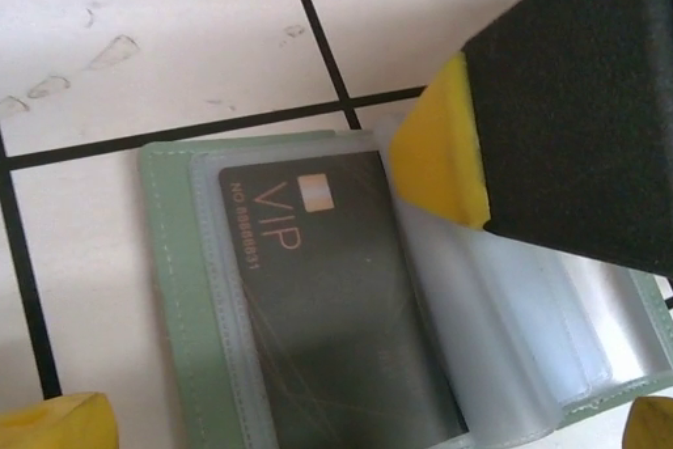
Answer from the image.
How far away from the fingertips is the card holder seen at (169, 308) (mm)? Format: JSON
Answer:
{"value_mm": 66}
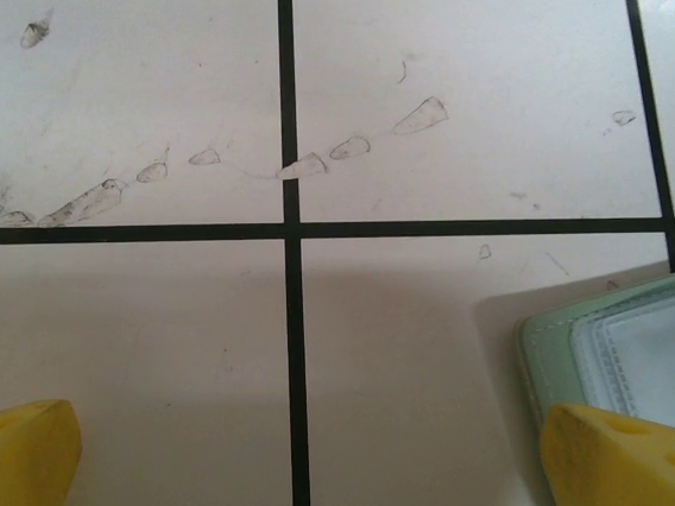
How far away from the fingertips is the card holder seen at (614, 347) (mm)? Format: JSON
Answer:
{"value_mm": 78}
